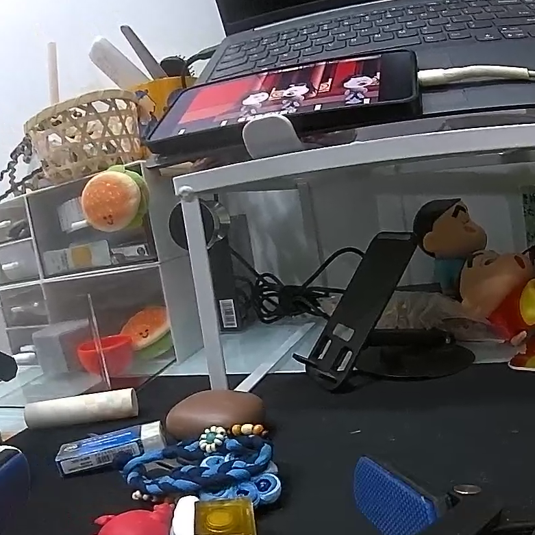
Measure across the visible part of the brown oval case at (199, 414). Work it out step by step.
Actual size ≈ 5.7 cm
Opposite edges: (162, 423), (263, 400)
Apparent size = sqrt((263 - 162)^2 + (423 - 400)^2) = 104 px
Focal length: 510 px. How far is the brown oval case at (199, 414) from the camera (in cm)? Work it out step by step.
Distance = focal length * actual size / apparent size = 510 * 5.7 / 104 = 28.0 cm
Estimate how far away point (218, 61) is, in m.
0.39
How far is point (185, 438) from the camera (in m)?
0.27
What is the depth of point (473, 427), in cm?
23.2
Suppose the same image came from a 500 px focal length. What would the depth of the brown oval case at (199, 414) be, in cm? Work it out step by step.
Distance = focal length * actual size / apparent size = 500 * 5.7 / 104 = 27.4 cm
